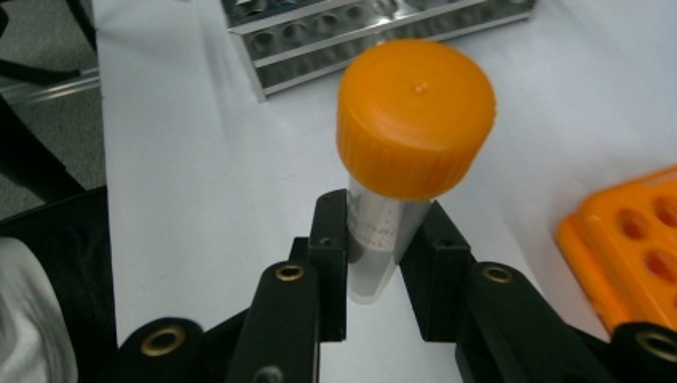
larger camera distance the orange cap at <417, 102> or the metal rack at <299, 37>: The metal rack.
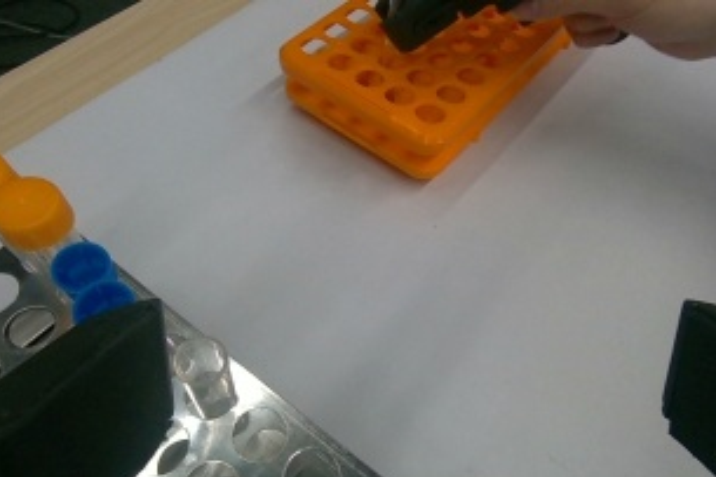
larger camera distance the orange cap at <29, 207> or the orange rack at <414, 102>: The orange rack.
